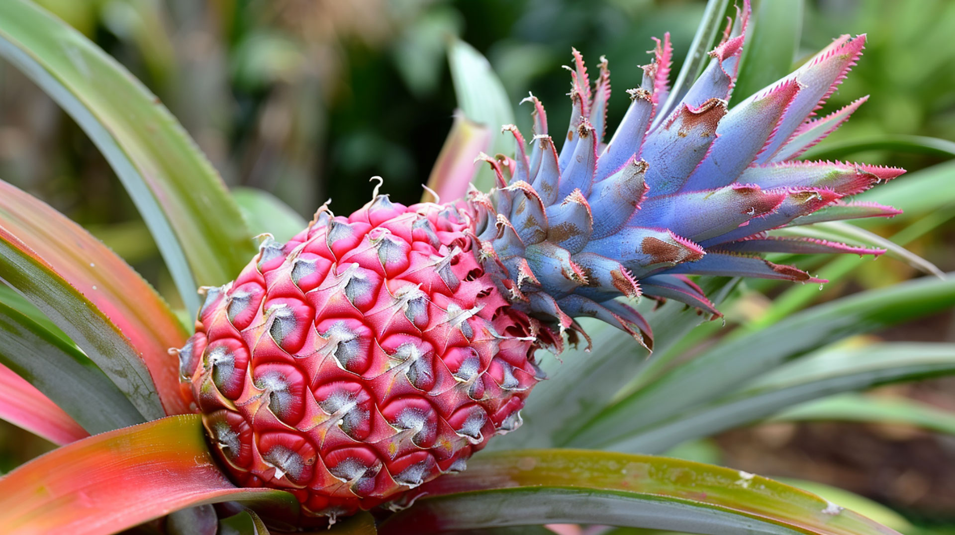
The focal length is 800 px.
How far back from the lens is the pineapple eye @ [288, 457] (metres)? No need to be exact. 0.31 metres.
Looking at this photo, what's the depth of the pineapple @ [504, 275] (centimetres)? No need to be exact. 33 centimetres.
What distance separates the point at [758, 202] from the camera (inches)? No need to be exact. 12 inches.
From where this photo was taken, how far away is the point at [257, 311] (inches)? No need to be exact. 13 inches.
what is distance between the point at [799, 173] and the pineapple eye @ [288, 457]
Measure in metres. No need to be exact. 0.23 metres.
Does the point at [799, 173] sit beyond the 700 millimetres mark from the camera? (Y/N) N.
